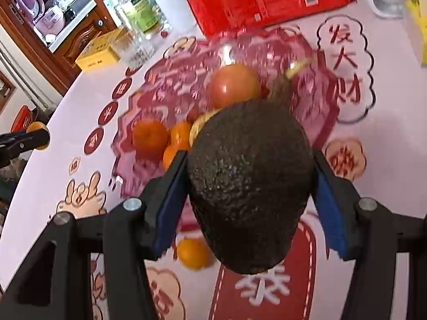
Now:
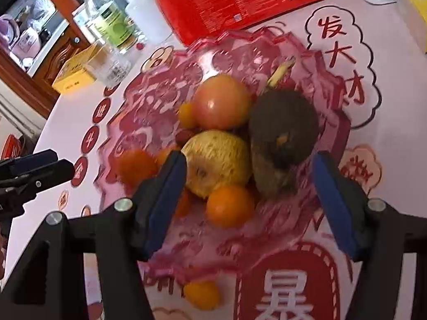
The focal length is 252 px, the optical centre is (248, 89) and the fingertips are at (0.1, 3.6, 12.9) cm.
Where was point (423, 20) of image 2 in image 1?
[422, 35]
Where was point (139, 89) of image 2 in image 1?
[160, 72]
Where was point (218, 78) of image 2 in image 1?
[233, 67]
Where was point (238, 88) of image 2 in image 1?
[250, 78]
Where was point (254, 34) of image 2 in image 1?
[269, 33]
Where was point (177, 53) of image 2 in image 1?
[199, 43]
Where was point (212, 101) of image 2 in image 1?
[225, 87]
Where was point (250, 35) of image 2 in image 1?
[265, 33]
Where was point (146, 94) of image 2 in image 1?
[166, 77]
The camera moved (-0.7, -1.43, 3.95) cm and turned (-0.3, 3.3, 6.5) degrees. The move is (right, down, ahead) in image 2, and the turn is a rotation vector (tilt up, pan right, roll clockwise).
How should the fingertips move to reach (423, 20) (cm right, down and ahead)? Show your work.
In image 1: (422, 35)
Lens distortion: too large to triangulate
Depth by eye ≈ 23.2 cm
Right of the camera ≈ 20.2 cm
Down from the camera ≈ -7.9 cm
Offset = (right, down, depth) − fingertips = (20.2, -7.9, 23.2) − (0.1, 3.6, 12.9) = (20.1, -11.5, 10.3) cm
Between the fingers? no
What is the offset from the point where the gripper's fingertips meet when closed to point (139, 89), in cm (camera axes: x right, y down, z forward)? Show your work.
In image 1: (160, 72)
Lens distortion: small
Without the rotation = (160, 72) rotated by (0.3, -3.3, -6.5) degrees = (142, 81)
Parallax in y = 81 − 89 = -8 px, too small to triangulate
Depth by eye ≈ 31.5 cm
Right of the camera ≈ -14.7 cm
Down from the camera ≈ 0.1 cm
Offset = (right, down, depth) − fingertips = (-14.7, 0.1, 31.5) − (0.1, 3.6, 12.9) = (-14.8, -3.5, 18.6) cm
Between the fingers? no
